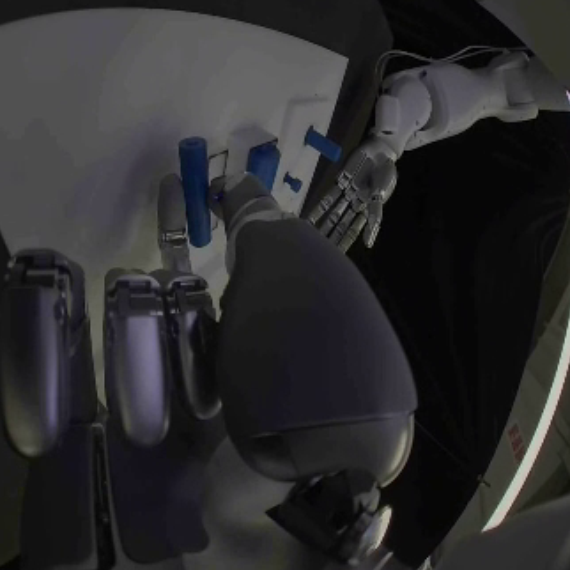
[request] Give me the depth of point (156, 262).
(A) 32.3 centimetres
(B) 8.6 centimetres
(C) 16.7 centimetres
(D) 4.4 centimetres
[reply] C
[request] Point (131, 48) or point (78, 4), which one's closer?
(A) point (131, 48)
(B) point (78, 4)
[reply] B
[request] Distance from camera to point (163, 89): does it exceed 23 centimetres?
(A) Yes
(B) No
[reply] B
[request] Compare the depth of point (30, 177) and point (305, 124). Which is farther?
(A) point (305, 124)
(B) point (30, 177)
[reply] A
